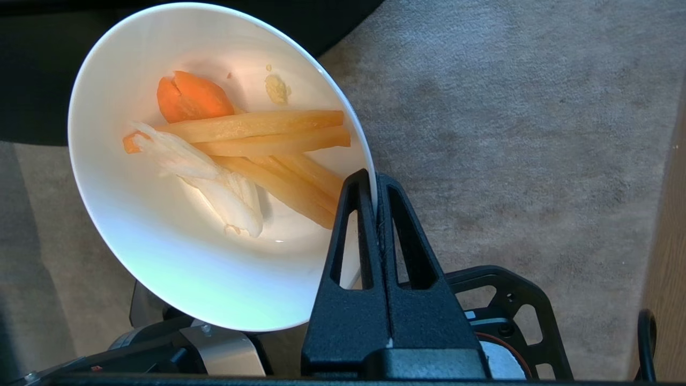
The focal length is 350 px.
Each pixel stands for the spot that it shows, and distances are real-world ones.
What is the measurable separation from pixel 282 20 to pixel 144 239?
0.753ft

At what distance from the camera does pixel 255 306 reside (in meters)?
0.15

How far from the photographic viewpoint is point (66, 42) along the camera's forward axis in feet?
1.03

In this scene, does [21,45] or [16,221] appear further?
[16,221]

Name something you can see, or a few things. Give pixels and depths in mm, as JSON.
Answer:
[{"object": "scraps", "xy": [256, 144], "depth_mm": 140}, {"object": "cream-white dish", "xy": [177, 257], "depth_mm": 153}]

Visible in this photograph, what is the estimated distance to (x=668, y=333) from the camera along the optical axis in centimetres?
79.0

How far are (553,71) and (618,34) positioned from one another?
125mm

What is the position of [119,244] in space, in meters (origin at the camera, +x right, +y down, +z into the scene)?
(-0.091, 0.020, 0.139)

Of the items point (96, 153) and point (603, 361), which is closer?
point (96, 153)

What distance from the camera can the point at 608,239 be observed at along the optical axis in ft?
2.44

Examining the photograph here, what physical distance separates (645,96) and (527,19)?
0.904ft

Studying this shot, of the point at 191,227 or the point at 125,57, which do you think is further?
the point at 191,227

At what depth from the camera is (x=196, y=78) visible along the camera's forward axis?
0.14m

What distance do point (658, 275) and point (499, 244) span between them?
35.3cm

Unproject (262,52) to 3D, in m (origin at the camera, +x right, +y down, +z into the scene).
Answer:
(-0.031, -0.054, 0.130)

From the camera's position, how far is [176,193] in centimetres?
15.9

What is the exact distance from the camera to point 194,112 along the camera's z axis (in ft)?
0.46

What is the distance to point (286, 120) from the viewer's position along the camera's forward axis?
137 mm
